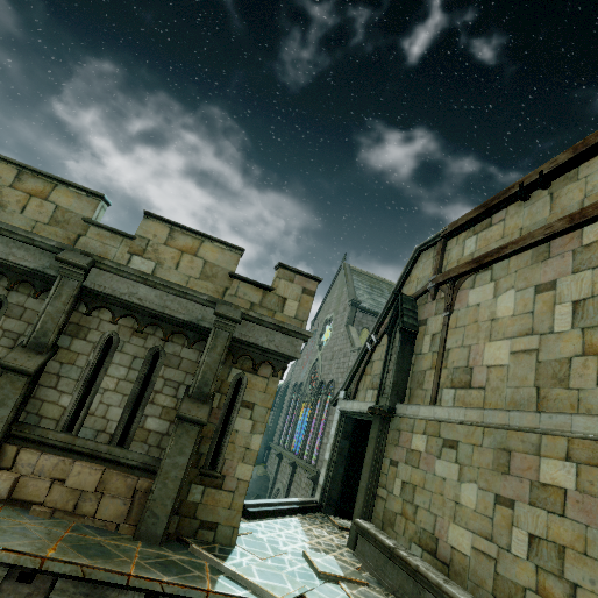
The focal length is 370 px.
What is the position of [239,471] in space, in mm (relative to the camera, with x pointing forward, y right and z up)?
(8524, -1370, -3939)

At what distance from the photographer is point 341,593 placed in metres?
7.42

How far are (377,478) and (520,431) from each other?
5072mm

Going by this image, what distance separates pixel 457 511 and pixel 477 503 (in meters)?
0.59

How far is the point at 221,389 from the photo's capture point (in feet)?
29.0

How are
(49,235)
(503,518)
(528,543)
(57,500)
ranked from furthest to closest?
(49,235) > (57,500) > (503,518) > (528,543)

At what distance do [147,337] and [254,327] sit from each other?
2477mm

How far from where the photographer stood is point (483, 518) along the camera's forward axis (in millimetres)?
7154

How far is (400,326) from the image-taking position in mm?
12089

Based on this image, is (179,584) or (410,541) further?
(410,541)

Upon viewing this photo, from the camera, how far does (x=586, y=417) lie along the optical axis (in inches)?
238

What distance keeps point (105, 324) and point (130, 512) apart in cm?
396

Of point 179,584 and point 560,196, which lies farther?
point 560,196

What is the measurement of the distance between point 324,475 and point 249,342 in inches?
334

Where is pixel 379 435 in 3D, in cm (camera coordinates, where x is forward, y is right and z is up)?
(1133, 244, -414)

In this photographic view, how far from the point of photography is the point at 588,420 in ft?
19.7

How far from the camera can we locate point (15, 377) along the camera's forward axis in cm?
728

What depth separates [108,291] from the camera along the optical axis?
8345mm

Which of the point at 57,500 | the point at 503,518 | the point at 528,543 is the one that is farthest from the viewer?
the point at 57,500

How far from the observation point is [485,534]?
22.9ft

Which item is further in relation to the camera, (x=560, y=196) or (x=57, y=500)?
(x=560, y=196)

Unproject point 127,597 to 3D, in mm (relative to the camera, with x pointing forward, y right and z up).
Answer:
(6002, -2751, -4779)

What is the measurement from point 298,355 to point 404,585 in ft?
17.7
